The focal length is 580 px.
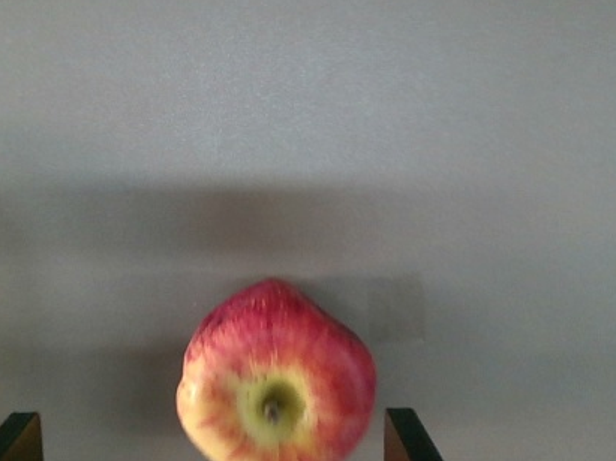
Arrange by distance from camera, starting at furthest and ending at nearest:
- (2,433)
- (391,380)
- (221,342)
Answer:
1. (391,380)
2. (221,342)
3. (2,433)

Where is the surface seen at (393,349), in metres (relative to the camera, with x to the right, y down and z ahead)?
(0.036, 0.050, 0.254)

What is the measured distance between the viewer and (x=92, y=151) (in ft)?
0.767

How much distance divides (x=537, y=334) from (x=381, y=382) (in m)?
0.069

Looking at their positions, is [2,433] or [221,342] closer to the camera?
[2,433]

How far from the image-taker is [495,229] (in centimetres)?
25.0

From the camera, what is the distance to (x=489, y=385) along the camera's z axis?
0.259 metres

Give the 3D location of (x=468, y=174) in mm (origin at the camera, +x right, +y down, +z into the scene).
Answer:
(66, -23, 246)

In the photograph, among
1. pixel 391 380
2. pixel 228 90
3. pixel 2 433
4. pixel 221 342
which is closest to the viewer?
pixel 2 433

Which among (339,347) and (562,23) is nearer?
(339,347)

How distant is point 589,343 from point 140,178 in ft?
0.665

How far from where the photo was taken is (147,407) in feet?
0.820

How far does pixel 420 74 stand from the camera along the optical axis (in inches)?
9.42

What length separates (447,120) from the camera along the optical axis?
0.796 feet

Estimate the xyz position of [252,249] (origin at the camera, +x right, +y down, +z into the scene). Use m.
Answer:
(-0.024, 0.008, 0.244)

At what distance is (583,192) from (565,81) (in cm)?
4.6

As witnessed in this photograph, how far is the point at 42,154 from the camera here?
0.232 metres

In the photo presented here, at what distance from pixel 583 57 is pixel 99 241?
214 mm

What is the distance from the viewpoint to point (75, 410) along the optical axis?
24.8cm

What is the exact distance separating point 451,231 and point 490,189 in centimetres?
2.4

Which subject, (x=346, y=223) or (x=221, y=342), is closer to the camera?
(x=221, y=342)

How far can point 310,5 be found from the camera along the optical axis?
0.762ft

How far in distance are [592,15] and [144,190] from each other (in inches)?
7.73
